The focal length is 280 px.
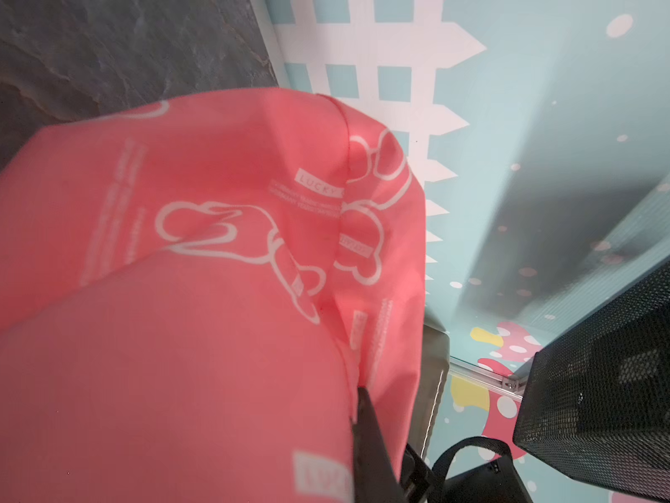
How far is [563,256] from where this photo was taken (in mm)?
337

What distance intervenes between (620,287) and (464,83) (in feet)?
1.083

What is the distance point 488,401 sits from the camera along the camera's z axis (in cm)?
74.2

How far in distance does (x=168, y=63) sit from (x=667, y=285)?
0.404 m

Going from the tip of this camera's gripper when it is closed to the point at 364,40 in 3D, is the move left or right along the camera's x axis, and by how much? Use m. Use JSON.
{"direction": "right", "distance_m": 0.021}

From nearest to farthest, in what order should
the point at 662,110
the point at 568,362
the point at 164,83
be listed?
1. the point at 164,83
2. the point at 662,110
3. the point at 568,362

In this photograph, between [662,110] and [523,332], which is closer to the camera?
[662,110]

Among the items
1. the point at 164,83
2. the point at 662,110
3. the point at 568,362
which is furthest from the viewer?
the point at 568,362

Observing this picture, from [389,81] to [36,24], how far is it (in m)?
0.224

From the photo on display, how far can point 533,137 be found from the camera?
239mm

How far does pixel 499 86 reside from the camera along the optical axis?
0.718 ft

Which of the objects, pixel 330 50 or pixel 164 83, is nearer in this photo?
pixel 164 83

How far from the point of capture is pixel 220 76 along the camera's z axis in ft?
0.607

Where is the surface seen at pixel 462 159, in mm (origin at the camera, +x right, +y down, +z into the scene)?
(132, -89, 285)

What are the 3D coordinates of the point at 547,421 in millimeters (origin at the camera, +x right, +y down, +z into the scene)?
(272, 203, 353)

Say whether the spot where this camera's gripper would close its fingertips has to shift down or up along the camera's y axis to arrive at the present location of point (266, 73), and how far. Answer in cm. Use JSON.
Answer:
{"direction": "up", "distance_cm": 18.0}

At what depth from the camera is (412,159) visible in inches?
12.14

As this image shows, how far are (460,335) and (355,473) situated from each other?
67.4 cm

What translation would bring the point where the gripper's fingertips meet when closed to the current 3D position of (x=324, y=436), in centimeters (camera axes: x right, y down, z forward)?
(-0.6, -0.9, -3.2)

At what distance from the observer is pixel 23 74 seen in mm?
109

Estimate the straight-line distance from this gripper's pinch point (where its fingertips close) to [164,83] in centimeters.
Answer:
17.6

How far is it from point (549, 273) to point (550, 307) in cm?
9.9

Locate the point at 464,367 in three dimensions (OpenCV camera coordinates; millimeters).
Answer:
(359, 301, 772)

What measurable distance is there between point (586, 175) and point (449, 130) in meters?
0.130

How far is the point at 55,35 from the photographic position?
11.4cm

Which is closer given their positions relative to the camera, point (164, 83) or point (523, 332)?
point (164, 83)

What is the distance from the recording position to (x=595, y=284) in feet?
1.164
